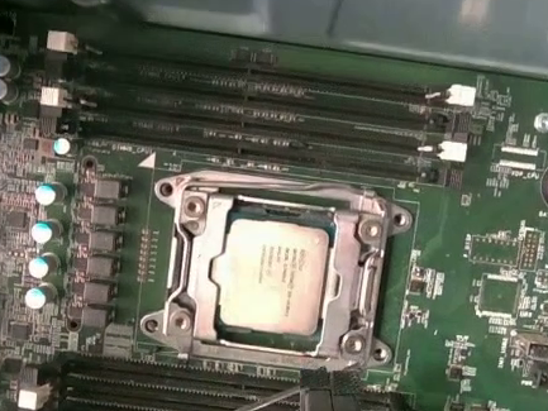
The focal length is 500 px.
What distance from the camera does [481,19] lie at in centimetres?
14.3

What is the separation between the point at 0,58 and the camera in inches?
7.70

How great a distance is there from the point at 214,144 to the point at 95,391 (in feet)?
0.369

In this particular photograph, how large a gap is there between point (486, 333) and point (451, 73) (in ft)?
0.355

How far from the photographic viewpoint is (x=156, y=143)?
0.664 feet

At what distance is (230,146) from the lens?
0.650 feet

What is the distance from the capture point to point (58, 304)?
212 mm

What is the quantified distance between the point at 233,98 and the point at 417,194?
0.273 feet

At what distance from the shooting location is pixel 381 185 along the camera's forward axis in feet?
0.663

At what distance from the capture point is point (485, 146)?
199mm

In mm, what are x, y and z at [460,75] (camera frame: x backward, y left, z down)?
(-196, -75, -52)

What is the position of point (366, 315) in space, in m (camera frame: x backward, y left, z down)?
(-0.200, -0.037, 0.044)

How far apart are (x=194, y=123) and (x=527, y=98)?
5.30 inches

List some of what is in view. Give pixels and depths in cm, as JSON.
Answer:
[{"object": "cpu", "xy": [276, 275], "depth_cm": 19.8}, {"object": "black motherboard socket", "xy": [180, 269], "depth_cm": 20.4}]

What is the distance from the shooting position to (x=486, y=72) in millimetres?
197
